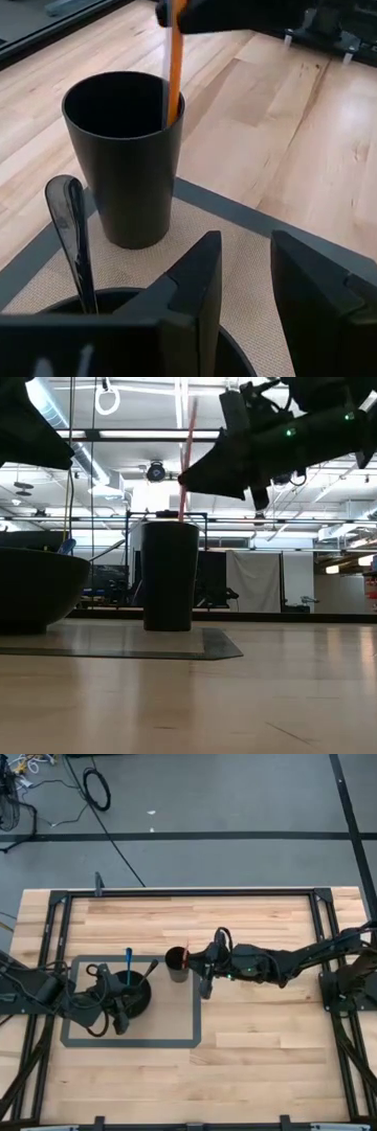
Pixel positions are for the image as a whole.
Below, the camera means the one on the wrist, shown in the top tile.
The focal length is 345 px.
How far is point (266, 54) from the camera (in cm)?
58.7
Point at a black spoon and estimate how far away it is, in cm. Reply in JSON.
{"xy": [70, 238], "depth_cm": 18.5}
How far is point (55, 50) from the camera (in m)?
0.51
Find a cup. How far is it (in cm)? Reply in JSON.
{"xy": [124, 154], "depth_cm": 20.8}
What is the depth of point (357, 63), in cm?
60.8
